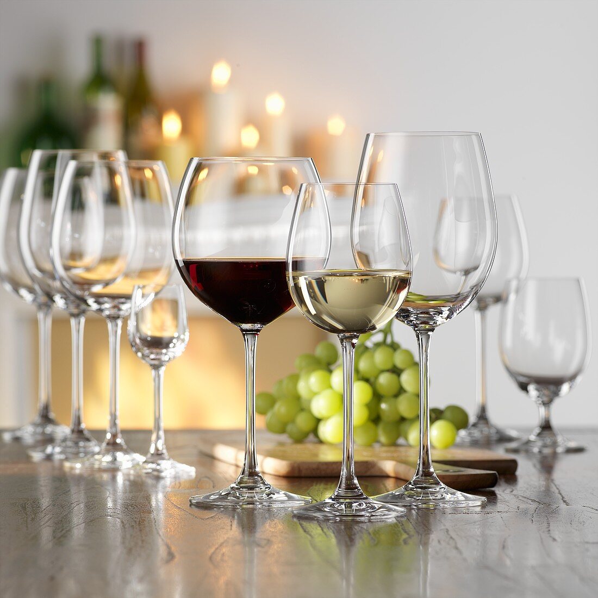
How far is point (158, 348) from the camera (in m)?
1.46
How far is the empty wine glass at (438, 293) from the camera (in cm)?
124.8
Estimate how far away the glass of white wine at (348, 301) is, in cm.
120.3
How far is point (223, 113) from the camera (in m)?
3.63
